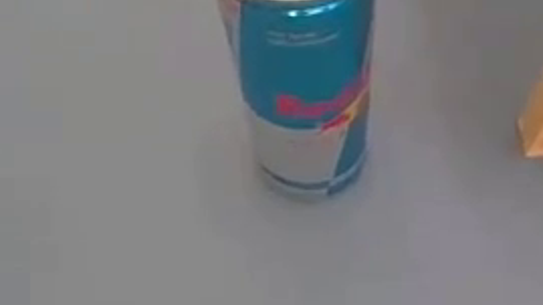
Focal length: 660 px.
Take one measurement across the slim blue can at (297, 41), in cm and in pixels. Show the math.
Actual size ~ 4.7 cm
Edges: (229, 41), (370, 41)
Size in pixels = 370 - 229 = 141 px
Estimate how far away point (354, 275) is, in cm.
29.6
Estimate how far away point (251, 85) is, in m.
0.234
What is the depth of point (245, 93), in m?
0.245
